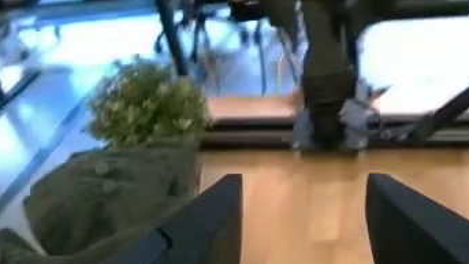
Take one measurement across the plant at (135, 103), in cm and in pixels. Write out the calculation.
Physical size ≈ 16.9 cm
Edge pixels: (90, 107), (204, 97)
Size in the image = sqrt((204 - 90)^2 + (107 - 97)^2) = 114 px
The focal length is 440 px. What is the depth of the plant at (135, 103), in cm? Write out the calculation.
Distance = focal length * physical size / size in the image = 440 * 16.9 / 114 = 65.2 cm
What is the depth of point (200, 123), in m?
0.657
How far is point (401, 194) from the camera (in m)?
0.090
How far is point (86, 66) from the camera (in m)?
3.195
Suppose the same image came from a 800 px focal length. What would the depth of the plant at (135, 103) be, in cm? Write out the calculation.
Distance = focal length * physical size / size in the image = 800 * 16.9 / 114 = 118.6 cm
